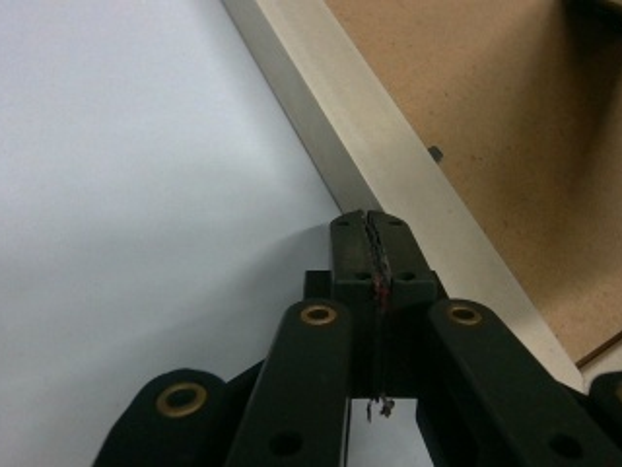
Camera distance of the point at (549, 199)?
15.3 cm
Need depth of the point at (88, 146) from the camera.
12.2 cm
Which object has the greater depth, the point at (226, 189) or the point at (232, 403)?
the point at (226, 189)
